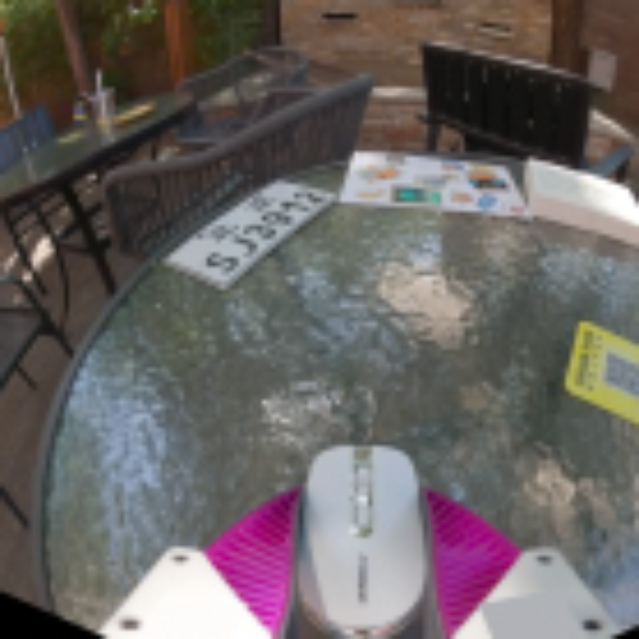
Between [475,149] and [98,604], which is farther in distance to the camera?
[475,149]

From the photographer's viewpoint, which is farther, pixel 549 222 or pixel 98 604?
pixel 549 222

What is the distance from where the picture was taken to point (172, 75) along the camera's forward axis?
2.690m

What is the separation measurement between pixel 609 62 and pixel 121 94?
5243mm

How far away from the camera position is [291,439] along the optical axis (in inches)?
8.84

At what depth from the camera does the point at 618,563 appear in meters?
0.140

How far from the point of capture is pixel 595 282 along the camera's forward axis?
0.306 m

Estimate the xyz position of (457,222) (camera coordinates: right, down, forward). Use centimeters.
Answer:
(13.7, -9.9, 38.2)

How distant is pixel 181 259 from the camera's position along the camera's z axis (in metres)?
0.362

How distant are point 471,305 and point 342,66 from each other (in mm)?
3950

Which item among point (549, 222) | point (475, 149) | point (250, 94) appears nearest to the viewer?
point (549, 222)

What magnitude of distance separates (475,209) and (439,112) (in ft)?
2.548

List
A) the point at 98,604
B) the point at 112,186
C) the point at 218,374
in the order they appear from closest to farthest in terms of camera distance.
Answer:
the point at 98,604, the point at 218,374, the point at 112,186

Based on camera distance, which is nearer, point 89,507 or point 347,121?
point 89,507

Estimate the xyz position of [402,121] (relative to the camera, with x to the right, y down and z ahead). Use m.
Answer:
(0.438, -1.119, 2.035)

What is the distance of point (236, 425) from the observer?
234 mm

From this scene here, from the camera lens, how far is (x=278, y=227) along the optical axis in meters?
0.385

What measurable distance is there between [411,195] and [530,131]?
2.066 feet

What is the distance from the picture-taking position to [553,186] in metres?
0.393

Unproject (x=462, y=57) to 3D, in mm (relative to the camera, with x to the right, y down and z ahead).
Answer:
(326, -650, 782)

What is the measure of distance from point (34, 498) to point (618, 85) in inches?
199.31

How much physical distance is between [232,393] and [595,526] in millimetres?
235

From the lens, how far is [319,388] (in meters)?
0.249
